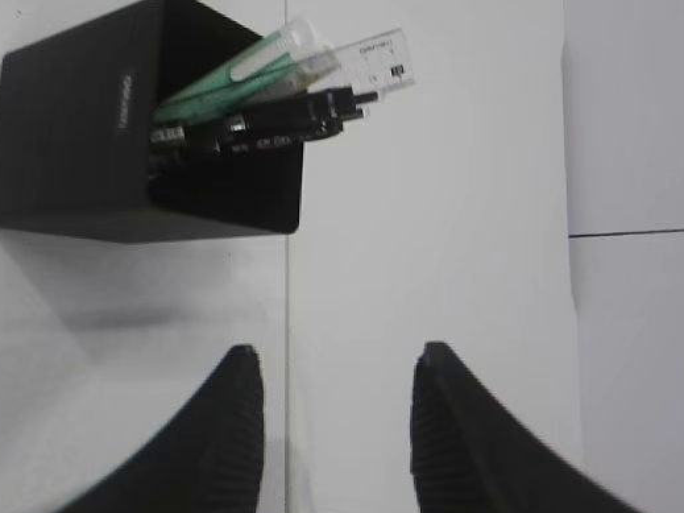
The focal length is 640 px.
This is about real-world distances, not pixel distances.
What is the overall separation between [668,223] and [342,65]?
66.0cm

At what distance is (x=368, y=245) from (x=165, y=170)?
9.16 inches

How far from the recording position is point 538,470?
7.8 centimetres

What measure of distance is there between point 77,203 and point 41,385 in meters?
0.10

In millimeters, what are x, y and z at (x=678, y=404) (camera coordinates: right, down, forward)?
(381, 167, 748)

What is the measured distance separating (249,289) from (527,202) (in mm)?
456

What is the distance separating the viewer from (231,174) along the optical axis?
252mm

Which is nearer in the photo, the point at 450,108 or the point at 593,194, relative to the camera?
the point at 450,108

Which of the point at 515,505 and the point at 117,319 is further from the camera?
the point at 117,319

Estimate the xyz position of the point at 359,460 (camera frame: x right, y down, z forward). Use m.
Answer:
(0.012, 0.139, 0.448)

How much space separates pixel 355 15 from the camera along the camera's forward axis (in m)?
0.47

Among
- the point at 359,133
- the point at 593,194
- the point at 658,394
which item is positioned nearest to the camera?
the point at 359,133

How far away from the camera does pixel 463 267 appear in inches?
23.37

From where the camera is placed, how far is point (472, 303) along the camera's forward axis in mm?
604

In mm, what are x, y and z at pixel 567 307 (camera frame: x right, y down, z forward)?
(281, 64, 812)

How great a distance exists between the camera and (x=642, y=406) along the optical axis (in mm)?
773

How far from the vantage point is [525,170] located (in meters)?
0.73

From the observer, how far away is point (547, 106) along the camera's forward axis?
80.5 centimetres

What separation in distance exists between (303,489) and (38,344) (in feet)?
0.64

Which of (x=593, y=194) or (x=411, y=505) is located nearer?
(x=411, y=505)

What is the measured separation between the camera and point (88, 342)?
0.29m

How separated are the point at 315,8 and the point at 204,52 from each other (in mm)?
224

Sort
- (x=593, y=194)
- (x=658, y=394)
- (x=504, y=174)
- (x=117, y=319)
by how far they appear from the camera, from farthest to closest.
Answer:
(x=593, y=194)
(x=658, y=394)
(x=504, y=174)
(x=117, y=319)
